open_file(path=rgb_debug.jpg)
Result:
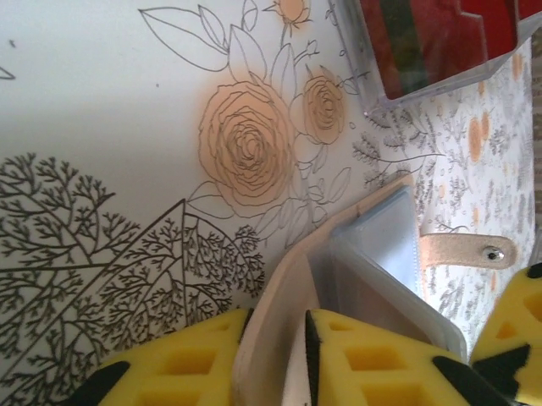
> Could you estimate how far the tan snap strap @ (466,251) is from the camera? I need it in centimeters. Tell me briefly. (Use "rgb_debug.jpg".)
18.6 cm or so.
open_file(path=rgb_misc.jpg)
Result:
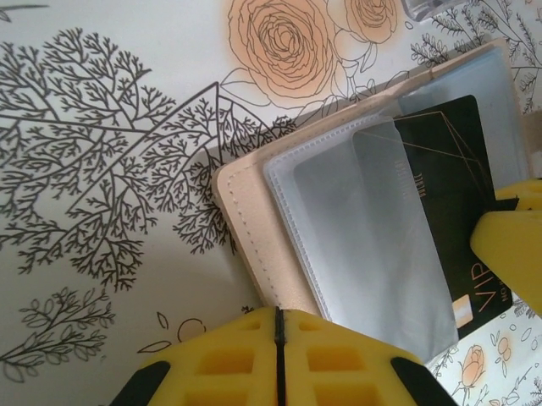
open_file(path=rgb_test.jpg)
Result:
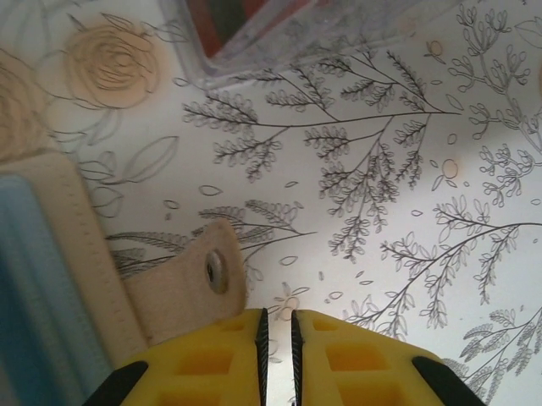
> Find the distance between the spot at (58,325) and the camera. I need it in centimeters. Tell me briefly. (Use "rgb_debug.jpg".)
6.6 cm.
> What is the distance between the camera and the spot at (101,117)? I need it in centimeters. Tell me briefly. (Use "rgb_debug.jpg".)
Close to 7.1 cm.
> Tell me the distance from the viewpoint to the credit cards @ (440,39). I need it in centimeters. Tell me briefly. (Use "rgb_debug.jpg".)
It's 12.9 cm away.
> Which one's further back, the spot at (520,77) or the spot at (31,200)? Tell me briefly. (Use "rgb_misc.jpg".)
The spot at (520,77).
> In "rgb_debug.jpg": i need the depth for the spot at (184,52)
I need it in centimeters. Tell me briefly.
Roughly 8.5 cm from the viewpoint.
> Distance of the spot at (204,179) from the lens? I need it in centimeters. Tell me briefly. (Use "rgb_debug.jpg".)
Roughly 9.0 cm from the viewpoint.
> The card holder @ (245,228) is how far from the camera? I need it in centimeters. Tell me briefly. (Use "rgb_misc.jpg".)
9.1 cm.
